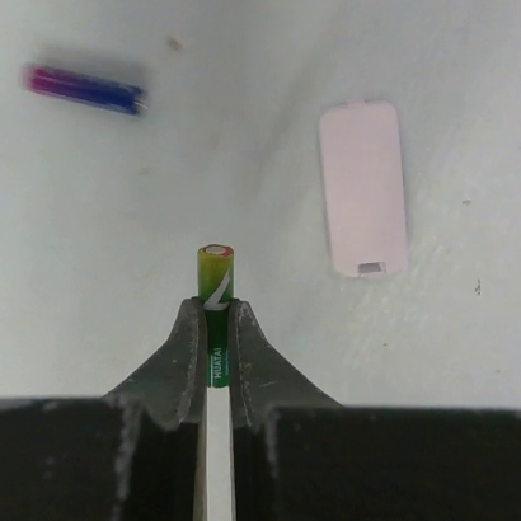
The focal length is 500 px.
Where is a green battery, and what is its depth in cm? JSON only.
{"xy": [214, 257], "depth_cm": 13.9}
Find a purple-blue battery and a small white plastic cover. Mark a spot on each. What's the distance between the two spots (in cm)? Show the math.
Purple-blue battery: pixel (47, 80), depth ≈ 18.1 cm
Small white plastic cover: pixel (361, 153), depth ≈ 18.0 cm
Difference across the image ≈ 11.8 cm
Depth difference = 18.1 - 18.0 = 0.1 cm
Distance = √(difference across the image² + depth difference²) = √(11.8² + 0.1²) = 11.8 cm
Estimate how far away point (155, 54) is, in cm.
18.1
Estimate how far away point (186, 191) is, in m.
0.192
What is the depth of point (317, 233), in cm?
19.0
